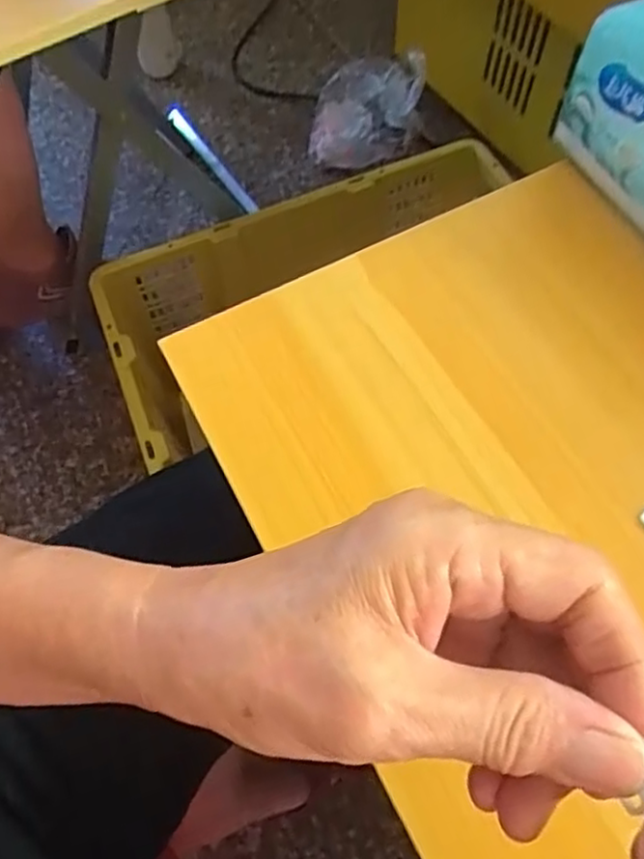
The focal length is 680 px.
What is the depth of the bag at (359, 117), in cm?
109.4
